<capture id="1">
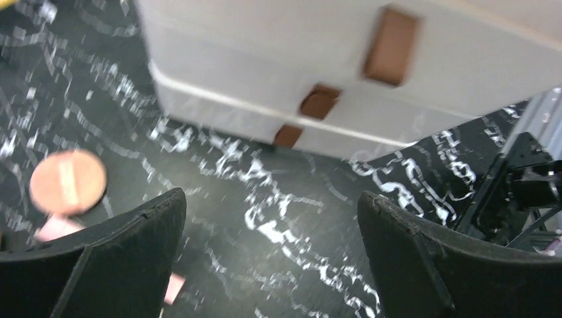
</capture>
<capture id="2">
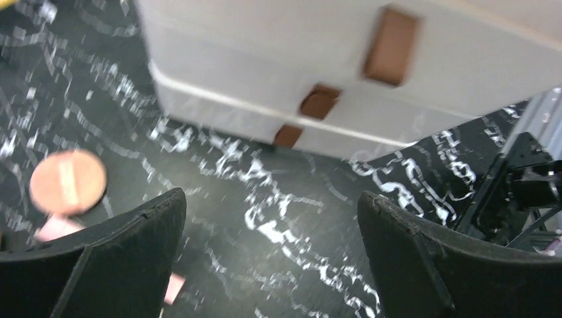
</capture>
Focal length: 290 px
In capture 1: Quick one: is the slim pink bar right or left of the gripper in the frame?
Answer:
left
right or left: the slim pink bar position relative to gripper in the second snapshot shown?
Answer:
left
